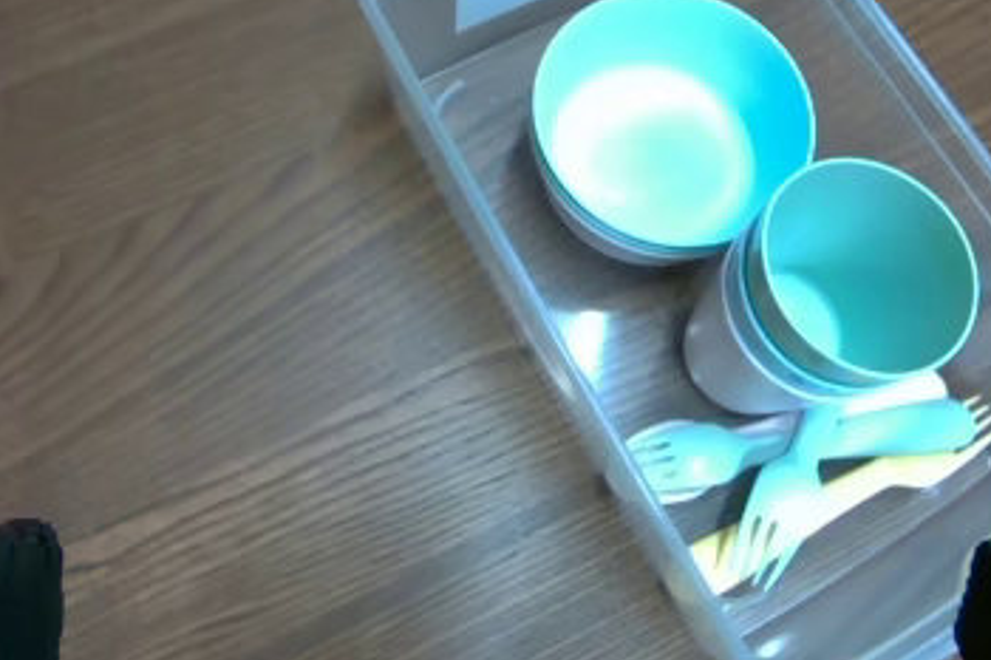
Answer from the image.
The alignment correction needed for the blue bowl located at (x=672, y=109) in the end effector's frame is 2.9 in to the right and 2.5 in down.
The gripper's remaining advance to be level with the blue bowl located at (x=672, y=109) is 13.8 in.
